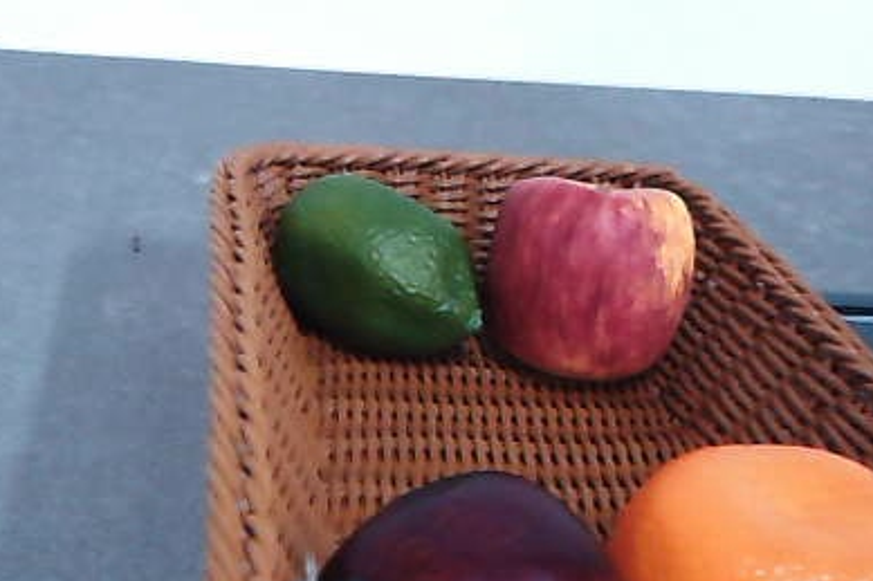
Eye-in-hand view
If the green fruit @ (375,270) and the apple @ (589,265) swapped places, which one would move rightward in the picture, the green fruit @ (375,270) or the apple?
the green fruit
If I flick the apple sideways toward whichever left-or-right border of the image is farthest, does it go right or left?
left
